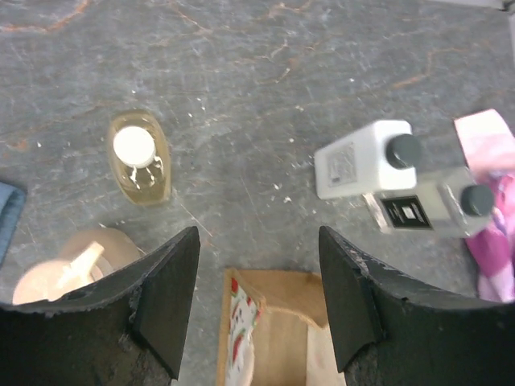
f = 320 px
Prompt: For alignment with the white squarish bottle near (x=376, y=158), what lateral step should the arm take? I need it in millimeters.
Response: Probably 122 millimeters right.

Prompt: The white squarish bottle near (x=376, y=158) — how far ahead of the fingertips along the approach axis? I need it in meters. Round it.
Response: I'd say 0.15 meters.

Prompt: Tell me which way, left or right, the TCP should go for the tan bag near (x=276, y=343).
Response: The answer is right.

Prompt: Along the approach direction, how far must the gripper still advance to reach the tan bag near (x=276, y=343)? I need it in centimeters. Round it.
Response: It's 3 centimeters.

